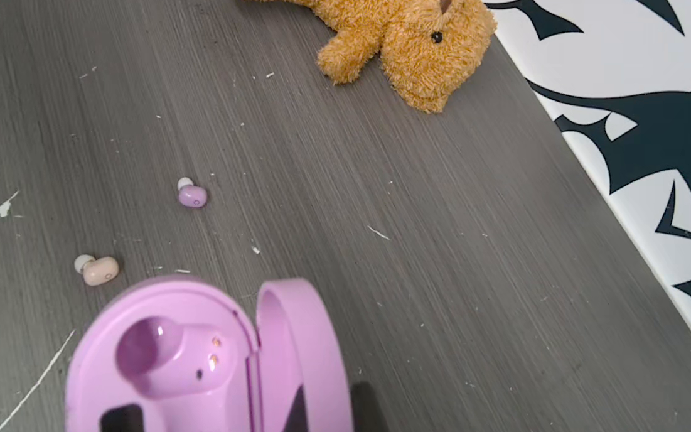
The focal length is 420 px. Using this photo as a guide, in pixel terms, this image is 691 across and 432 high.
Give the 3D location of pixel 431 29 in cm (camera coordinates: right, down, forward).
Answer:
(8.7, -18.0, 41.7)

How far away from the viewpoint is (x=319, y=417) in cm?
7.7

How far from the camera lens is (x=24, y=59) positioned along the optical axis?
33.7 centimetres

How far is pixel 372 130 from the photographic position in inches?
17.69

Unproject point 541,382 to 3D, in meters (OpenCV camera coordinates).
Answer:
(0.180, 0.141, 0.414)

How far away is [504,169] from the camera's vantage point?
507mm

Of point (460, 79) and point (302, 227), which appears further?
point (460, 79)

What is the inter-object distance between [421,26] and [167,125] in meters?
0.263

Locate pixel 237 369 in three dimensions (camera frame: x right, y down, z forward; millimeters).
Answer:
(-25, 32, 101)

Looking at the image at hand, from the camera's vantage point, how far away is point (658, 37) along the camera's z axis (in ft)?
1.616

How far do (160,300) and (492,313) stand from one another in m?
0.379

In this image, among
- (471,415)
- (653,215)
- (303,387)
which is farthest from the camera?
(653,215)

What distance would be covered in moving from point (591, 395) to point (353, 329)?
0.251 metres

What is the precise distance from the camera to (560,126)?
0.621m

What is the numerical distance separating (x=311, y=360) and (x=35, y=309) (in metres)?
0.285

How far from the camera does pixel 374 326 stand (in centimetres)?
36.9

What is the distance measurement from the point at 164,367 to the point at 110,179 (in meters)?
0.277

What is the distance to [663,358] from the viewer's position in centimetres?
49.0

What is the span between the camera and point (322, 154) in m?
0.414

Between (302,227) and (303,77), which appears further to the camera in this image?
(303,77)

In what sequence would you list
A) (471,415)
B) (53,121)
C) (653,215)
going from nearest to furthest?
1. (53,121)
2. (471,415)
3. (653,215)

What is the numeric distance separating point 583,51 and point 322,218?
0.442 meters

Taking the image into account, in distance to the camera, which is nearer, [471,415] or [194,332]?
[194,332]
